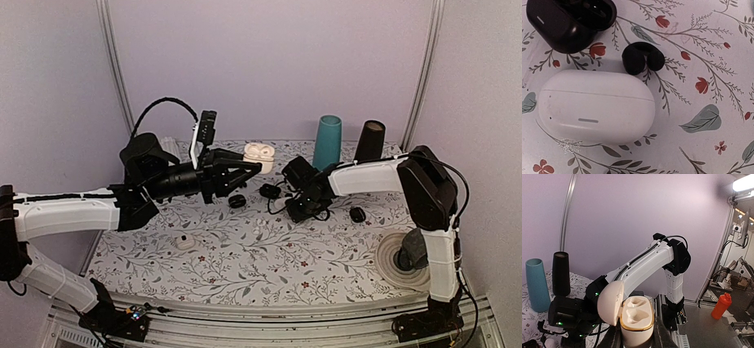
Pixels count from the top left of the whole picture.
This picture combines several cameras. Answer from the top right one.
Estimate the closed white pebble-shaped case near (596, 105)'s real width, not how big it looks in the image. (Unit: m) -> approx. 0.04 metres
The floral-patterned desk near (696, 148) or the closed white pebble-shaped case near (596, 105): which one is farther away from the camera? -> the floral-patterned desk
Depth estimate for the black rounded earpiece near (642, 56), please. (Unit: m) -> approx. 0.09 metres
